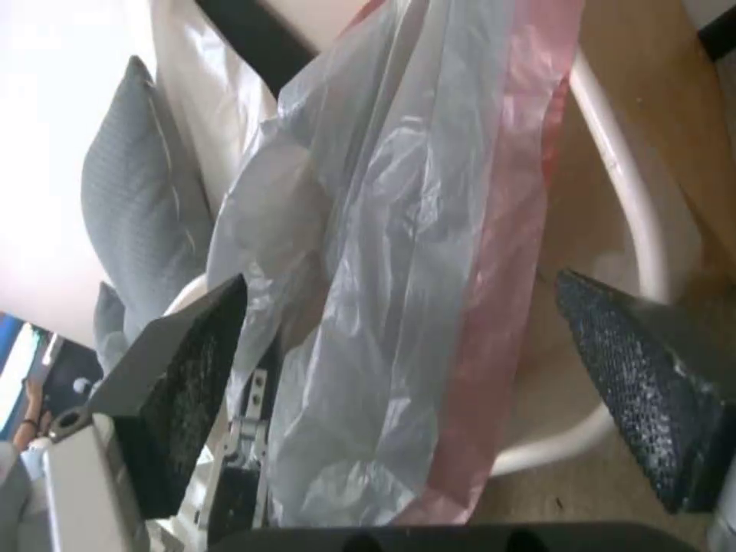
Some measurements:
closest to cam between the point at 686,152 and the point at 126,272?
the point at 686,152
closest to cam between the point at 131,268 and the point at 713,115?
the point at 713,115
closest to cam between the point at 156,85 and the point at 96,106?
the point at 156,85
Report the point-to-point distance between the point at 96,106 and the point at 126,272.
approximately 0.61 meters
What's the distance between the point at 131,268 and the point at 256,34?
approximately 0.41 meters
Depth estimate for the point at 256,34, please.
approximately 0.74 meters
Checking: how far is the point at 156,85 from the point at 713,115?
approximately 0.90 meters
